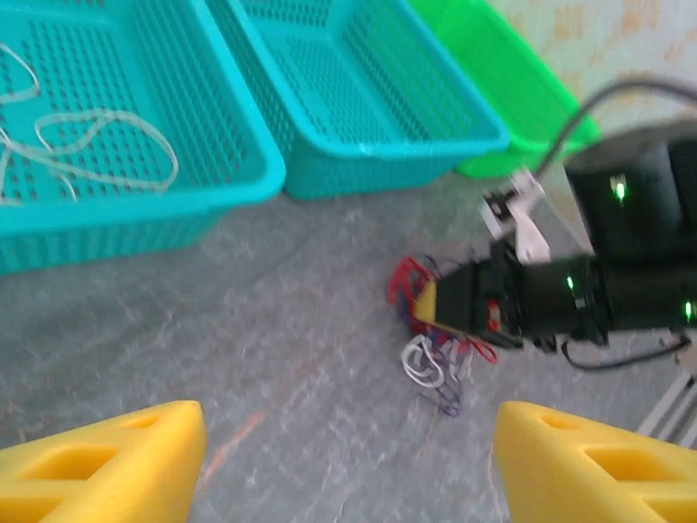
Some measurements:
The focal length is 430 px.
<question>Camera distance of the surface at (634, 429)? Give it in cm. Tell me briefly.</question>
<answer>Estimated at 45.1 centimeters.</answer>
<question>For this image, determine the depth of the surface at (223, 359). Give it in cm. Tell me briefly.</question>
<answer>Approximately 30.6 centimeters.</answer>
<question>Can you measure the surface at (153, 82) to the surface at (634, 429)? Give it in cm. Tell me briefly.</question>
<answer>Around 60.0 centimeters, point to point.</answer>
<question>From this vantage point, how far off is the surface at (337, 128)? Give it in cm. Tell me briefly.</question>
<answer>Roughly 50.6 centimeters.</answer>
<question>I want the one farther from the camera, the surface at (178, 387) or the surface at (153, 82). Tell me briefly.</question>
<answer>the surface at (153, 82)</answer>
